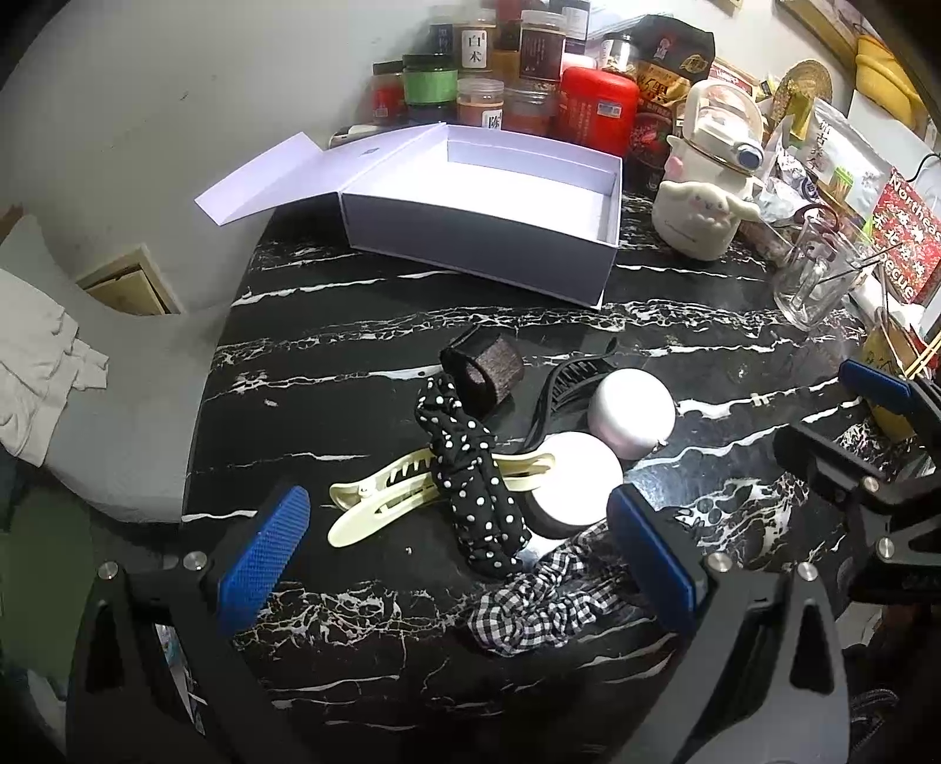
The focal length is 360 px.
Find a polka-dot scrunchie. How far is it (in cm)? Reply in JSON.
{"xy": [491, 532], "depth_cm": 14.3}
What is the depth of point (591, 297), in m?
0.256
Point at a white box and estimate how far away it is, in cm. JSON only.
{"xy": [514, 208], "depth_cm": 34.4}
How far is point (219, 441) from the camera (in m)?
0.198
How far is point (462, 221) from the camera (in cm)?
24.8
